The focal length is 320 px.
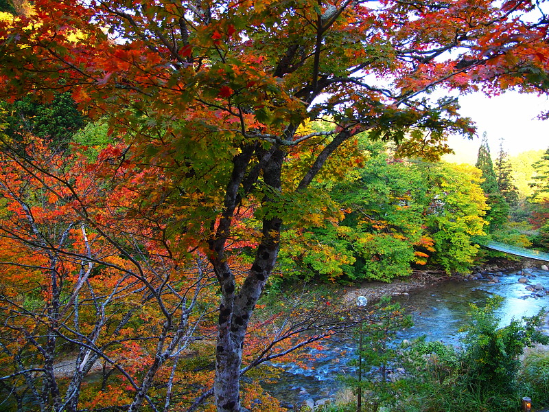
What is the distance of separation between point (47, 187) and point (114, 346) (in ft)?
16.4

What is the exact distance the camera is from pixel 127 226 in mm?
4215

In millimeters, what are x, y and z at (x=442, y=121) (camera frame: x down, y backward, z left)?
(-676, -2521, -1339)

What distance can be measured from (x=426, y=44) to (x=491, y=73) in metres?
2.35

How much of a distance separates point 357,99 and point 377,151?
14879mm

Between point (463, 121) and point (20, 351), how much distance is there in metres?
7.64

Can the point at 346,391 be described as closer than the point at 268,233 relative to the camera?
No

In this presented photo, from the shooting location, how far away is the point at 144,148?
267cm

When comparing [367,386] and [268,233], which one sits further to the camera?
[367,386]

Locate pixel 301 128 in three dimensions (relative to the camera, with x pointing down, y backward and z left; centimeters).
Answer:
(-145, -589, -51)

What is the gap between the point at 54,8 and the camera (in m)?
2.62

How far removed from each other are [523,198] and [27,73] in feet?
183

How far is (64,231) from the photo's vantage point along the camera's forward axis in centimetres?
591

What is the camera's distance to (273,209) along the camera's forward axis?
3689 millimetres

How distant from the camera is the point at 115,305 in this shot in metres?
7.84

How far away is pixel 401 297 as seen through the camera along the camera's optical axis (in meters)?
16.6

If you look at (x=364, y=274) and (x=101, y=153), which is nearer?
(x=101, y=153)

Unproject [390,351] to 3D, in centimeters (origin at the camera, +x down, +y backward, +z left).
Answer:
(251, -547, -200)

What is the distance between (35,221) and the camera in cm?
559

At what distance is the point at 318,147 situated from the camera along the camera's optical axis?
485 cm

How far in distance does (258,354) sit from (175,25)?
6.07 m

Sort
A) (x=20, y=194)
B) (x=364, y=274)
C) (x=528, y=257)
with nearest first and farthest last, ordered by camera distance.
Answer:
(x=20, y=194) → (x=364, y=274) → (x=528, y=257)

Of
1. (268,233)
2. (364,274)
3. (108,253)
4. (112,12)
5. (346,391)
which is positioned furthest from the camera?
(364,274)
